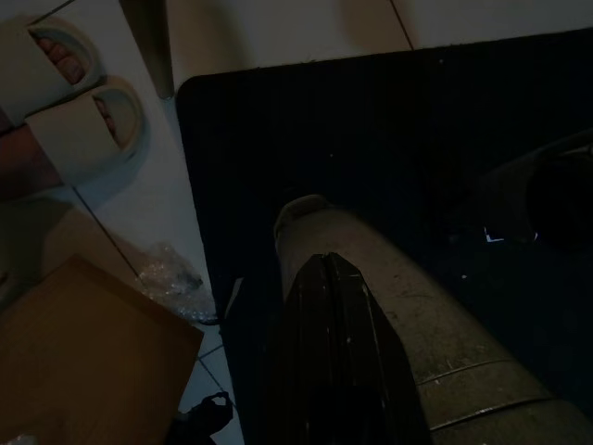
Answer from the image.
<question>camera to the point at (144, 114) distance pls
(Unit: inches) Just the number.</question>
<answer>21.2</answer>
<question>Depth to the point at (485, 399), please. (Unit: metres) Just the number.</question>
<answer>0.101</answer>
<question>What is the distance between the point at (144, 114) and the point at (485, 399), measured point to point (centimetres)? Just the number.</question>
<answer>55.9</answer>
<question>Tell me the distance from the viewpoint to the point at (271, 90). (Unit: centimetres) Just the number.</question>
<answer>59.2</answer>
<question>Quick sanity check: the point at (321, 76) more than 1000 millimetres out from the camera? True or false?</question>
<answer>false</answer>
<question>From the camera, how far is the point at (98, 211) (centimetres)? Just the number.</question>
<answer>56.5</answer>
